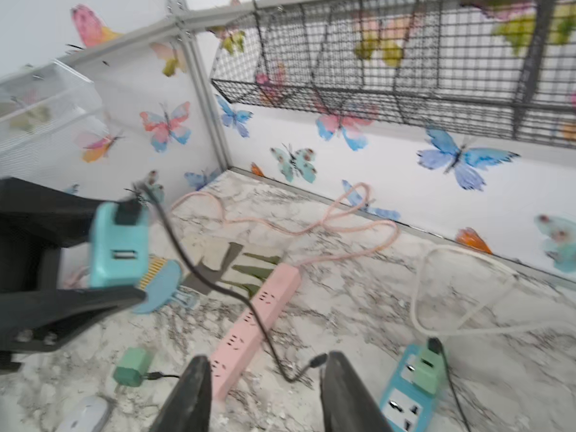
What vertical offset, in the gripper frame, lies between the blue power strip at x=408, y=405 and the gripper's approach axis? -> 11.2 inches down
Please report the left/right offset of the teal charger at x=119, y=255 from the gripper. -> 2.7 inches to the left
Distance from the jaw tips to the teal charger at x=119, y=255 along the approach axis? -> 2.6 inches
How far forward until the jaws are level with the blue power strip at x=408, y=405? -> 6.6 inches
How far left/right must the TCP travel to sit in line with the pink power strip at x=238, y=347? -> 1.3 inches to the left
